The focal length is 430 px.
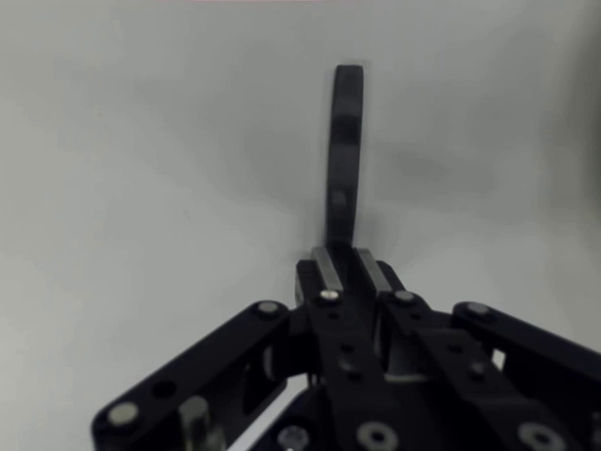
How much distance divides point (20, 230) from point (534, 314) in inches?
8.24

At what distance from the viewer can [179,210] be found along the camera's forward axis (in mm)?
165

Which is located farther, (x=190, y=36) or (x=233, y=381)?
(x=190, y=36)

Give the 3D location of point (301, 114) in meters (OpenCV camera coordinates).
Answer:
(0.000, -0.041, 0.161)

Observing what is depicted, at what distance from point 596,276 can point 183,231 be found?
0.536 feet

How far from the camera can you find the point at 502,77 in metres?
0.17

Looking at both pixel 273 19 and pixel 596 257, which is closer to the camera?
pixel 273 19

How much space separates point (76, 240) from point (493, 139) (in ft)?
0.54

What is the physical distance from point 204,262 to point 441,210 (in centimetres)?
9.5

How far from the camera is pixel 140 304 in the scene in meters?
0.17

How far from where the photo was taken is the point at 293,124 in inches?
6.37

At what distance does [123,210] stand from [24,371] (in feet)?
0.28

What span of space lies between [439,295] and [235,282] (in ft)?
0.27

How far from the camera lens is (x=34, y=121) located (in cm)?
15.4

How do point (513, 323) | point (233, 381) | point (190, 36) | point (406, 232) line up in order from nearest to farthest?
point (233, 381), point (513, 323), point (190, 36), point (406, 232)

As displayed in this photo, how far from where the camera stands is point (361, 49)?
159 mm

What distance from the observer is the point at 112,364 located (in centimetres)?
17.6

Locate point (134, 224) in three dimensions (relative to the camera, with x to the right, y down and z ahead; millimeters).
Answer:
(-66, 0, 164)

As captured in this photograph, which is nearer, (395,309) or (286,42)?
(395,309)

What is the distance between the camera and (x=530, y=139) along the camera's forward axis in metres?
0.17

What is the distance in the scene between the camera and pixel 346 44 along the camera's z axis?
15.8 cm

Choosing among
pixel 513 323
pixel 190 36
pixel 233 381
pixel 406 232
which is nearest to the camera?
pixel 233 381

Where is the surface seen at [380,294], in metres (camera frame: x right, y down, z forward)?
(0.024, 0.021, 0.134)
